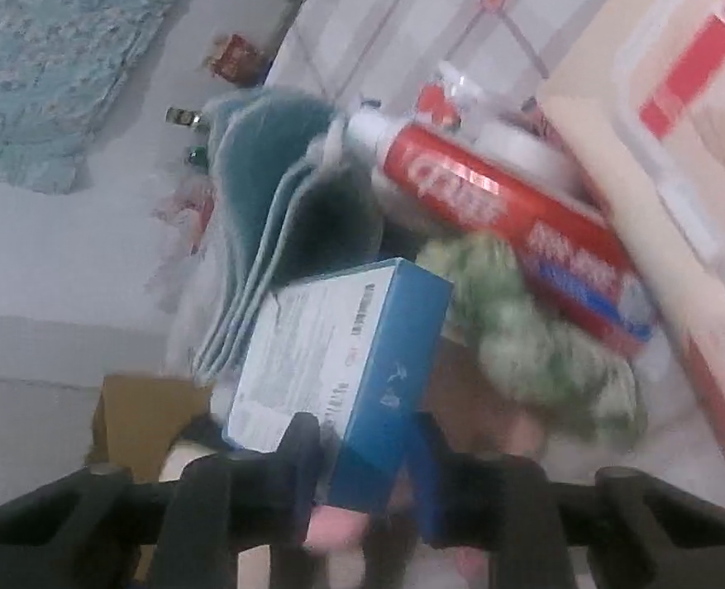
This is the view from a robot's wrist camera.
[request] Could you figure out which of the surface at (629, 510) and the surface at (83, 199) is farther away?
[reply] surface at (83, 199)
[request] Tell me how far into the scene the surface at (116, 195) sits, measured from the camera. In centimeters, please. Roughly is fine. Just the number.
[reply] 188
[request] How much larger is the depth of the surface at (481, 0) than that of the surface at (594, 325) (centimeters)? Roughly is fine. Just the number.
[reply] 12
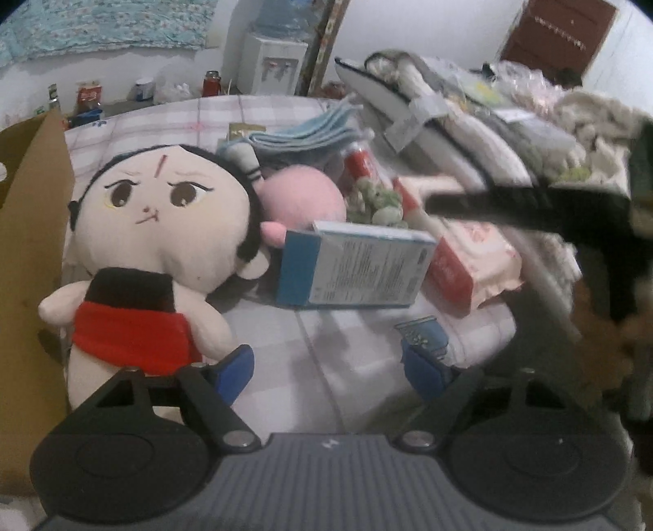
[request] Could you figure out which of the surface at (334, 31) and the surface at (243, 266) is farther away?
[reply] surface at (334, 31)
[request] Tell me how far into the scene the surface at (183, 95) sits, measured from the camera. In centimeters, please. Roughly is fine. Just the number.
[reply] 120
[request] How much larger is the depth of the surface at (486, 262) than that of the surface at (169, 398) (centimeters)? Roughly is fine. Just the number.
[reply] 22
